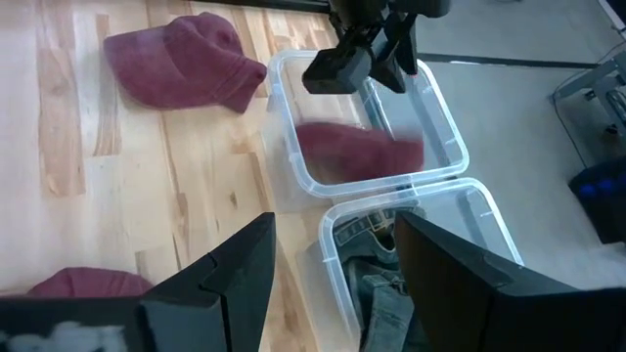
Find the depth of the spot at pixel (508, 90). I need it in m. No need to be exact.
2.39m.

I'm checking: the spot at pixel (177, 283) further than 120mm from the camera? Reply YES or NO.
NO.

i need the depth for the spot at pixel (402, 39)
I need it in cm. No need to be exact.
32cm.

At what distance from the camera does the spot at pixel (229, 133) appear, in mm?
479mm.

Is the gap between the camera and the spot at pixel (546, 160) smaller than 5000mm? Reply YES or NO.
YES.

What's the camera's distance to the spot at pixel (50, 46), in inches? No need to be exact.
17in.

